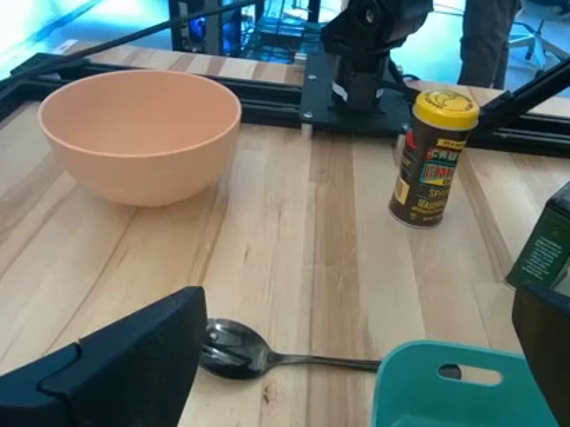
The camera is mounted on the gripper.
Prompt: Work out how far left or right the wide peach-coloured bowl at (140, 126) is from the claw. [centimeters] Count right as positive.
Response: -18.2

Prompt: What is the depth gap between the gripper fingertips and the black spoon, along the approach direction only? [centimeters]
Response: 12.2

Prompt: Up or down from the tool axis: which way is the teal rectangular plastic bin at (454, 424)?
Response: down

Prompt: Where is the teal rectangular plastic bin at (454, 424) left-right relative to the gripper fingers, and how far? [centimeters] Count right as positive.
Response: +6.1

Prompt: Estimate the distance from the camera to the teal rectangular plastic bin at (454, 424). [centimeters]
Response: 25.0

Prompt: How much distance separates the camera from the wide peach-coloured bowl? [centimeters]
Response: 40.9

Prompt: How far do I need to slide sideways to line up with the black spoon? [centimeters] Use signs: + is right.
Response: -6.1

